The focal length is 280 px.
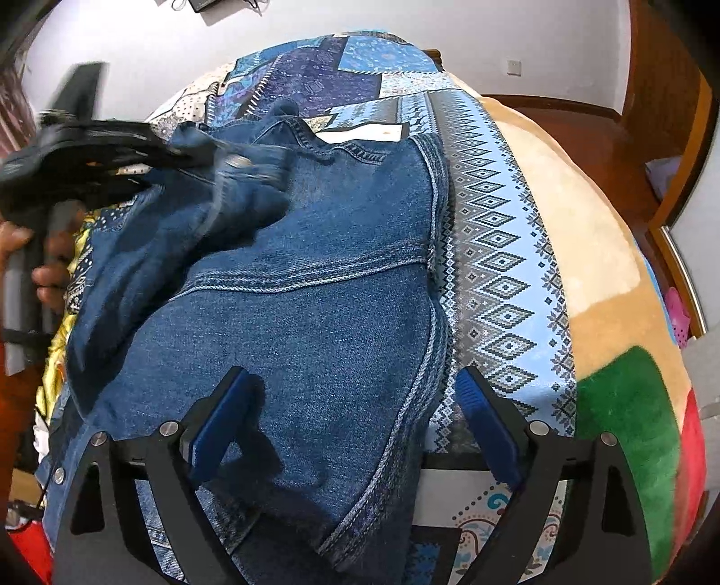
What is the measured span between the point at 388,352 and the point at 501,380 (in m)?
0.049

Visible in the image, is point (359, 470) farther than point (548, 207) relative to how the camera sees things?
No

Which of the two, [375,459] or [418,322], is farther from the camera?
[418,322]

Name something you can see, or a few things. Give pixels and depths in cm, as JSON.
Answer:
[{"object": "blue denim jacket", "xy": [315, 270], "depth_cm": 13.1}, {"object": "patchwork quilt", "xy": [495, 225], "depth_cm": 13.3}]

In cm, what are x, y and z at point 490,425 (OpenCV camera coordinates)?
(4.5, 4.2, 7.5)

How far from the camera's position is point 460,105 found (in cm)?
21.9

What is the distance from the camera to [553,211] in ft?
0.415

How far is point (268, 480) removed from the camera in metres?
0.086

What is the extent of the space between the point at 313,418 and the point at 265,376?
1.08 inches

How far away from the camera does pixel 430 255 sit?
12.2 cm

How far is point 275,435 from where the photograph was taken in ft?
0.310

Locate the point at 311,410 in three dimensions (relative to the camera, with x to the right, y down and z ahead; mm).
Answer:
(-15, 42, 98)

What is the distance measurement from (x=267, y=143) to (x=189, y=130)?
13.8cm

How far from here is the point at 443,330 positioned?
113mm

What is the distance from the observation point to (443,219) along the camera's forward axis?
0.149 m

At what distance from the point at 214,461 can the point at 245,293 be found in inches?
3.31

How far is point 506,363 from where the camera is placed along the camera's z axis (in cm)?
10.0

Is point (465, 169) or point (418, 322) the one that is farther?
point (465, 169)
